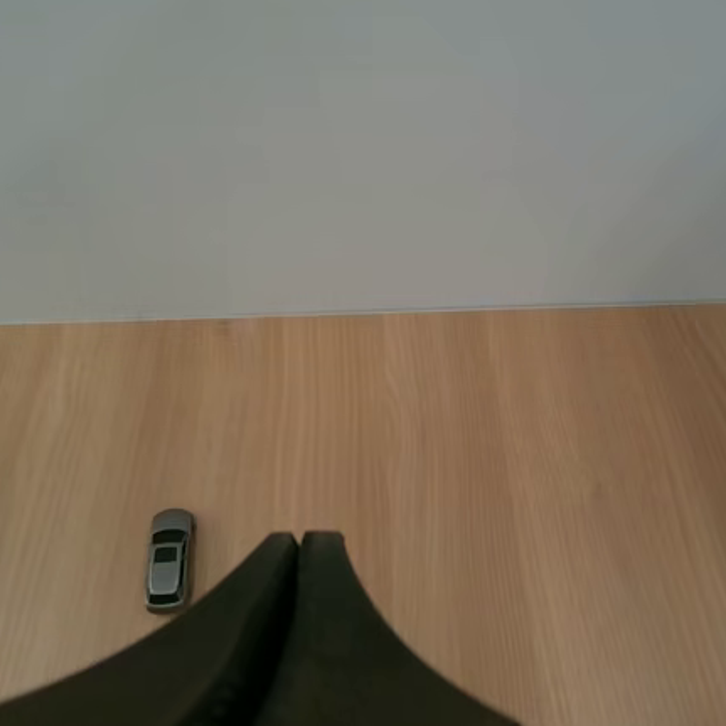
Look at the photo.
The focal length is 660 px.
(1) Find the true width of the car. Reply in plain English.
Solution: It measures about 24mm.
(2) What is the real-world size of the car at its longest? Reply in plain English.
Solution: Estimated 65mm.
